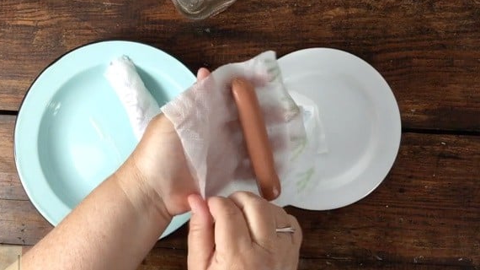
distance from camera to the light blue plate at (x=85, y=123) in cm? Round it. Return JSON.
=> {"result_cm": 103}
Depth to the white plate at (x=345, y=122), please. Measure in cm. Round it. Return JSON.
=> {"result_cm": 103}
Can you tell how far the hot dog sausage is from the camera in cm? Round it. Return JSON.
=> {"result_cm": 86}
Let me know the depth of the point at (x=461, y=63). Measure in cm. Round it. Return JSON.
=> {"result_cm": 105}
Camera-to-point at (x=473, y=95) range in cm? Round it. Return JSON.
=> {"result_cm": 105}
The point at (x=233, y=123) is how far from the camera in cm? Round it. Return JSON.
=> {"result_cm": 92}
